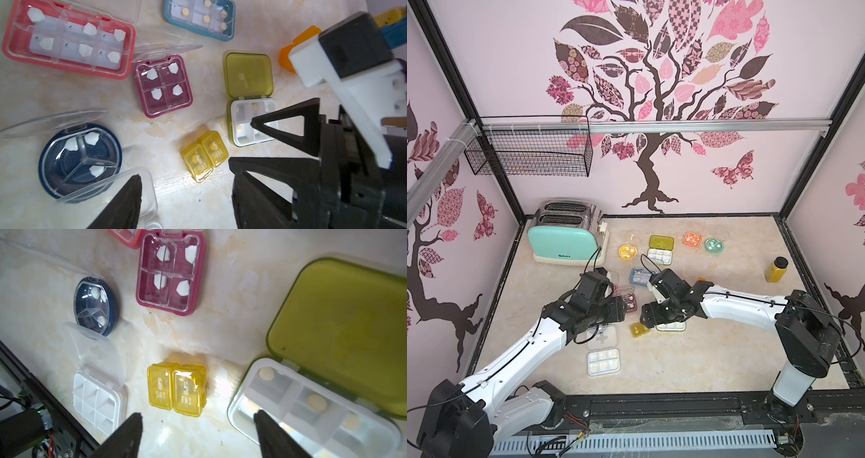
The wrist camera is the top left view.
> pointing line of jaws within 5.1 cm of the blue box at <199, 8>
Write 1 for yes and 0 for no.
0
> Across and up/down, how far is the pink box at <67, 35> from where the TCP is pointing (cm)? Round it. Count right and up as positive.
-13, +7
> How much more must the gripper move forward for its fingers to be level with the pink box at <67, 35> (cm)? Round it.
12
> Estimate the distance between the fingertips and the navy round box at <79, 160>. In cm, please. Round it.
13
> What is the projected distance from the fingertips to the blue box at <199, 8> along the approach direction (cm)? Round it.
21
